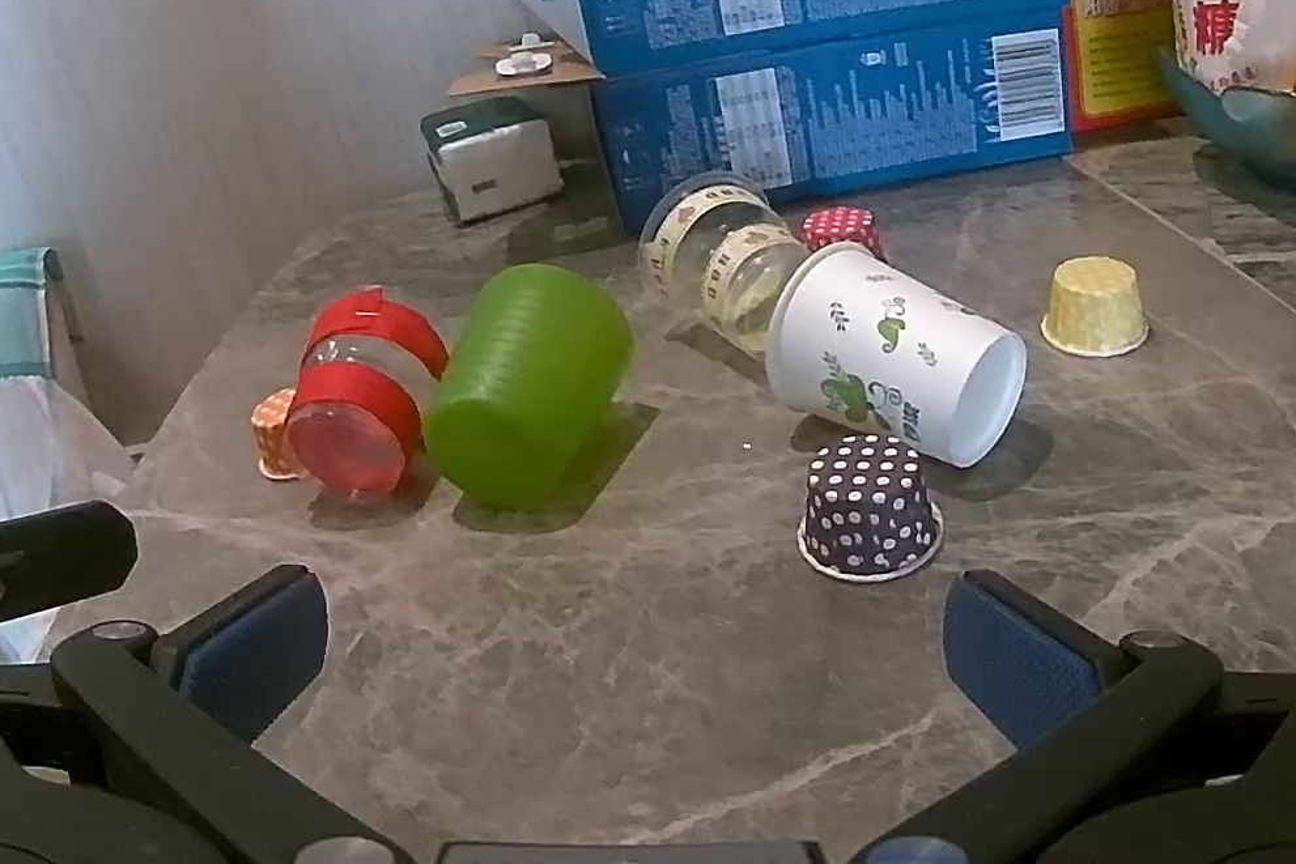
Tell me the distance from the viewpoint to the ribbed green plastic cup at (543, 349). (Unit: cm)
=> Approximately 37.6 cm
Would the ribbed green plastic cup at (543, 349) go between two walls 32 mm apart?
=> No
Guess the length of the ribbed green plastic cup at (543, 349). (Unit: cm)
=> Approximately 9.9 cm
